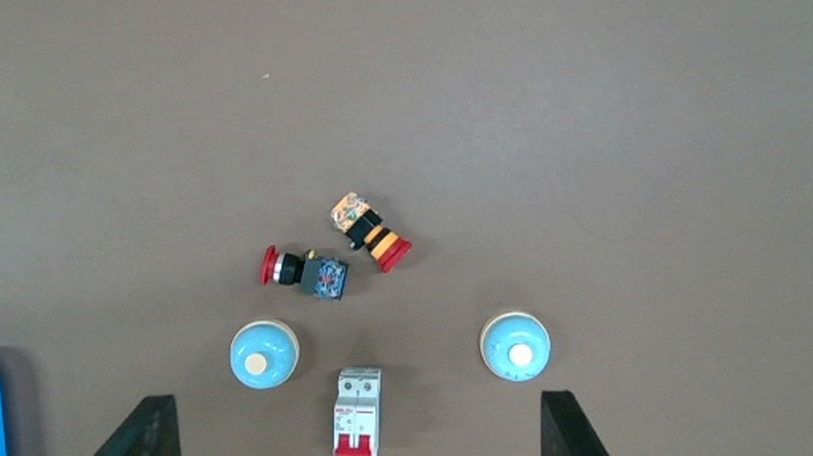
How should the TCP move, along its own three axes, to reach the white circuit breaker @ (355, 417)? Left: 2.4 cm / down: 18.4 cm / forward: 34.3 cm
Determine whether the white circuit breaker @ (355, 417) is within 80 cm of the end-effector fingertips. Yep
